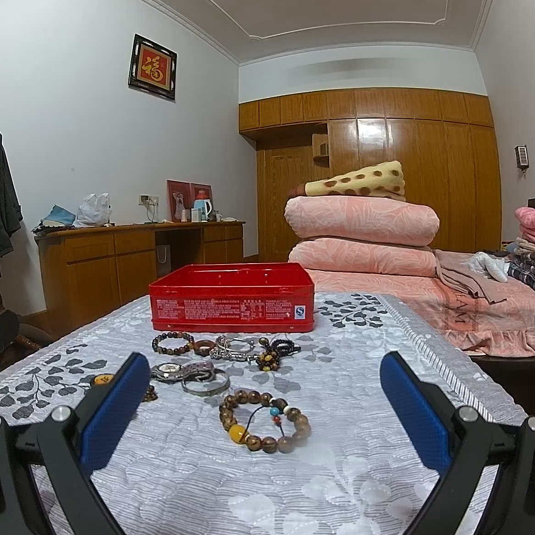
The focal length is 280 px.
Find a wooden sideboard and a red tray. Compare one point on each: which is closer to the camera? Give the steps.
Wooden sideboard: at (94, 271), depth ≈ 152.5 cm
Red tray: at (214, 297), depth ≈ 39.1 cm
Comparison: 39.1 < 152.5
Answer: red tray
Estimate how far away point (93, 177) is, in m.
1.842
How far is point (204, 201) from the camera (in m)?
2.609
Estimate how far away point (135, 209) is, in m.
2.298
